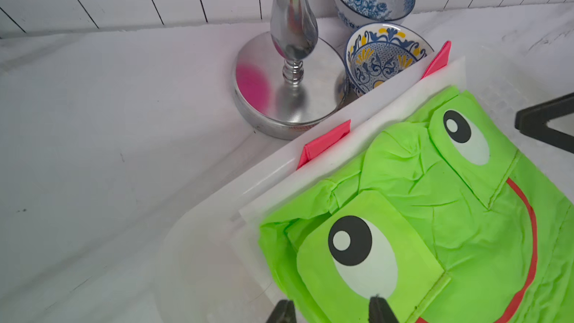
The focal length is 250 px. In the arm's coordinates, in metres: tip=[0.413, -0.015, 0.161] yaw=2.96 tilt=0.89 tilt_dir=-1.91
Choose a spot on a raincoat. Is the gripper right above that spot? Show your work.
Raincoat: at (475, 233)
Going straight down, the gripper lands at: (304, 298)
Gap right in the picture ≈ 0.130 m
Gap up in the picture ≈ 0.040 m
Picture right, in the arm's axes = (cos(yaw), sin(yaw)) = (cos(2.96), sin(2.96)) = (-0.984, 0.181)
Picture up, in the arm's axes = (-sin(yaw), cos(yaw)) = (-0.181, -0.984)
Move = gap right × picture right + gap up × picture up = 0.130 × (-0.984, 0.181) + 0.040 × (-0.181, -0.984) = (-0.135, -0.016) m
Target = tip + move = (0.413, -0.015) + (-0.135, -0.016) = (0.278, -0.031) m
Length of the move = √((-0.135)² + (-0.016)²) = 0.136 m
Lined up (within 0.02 m)? 0.136 ≥ 0.02, so no
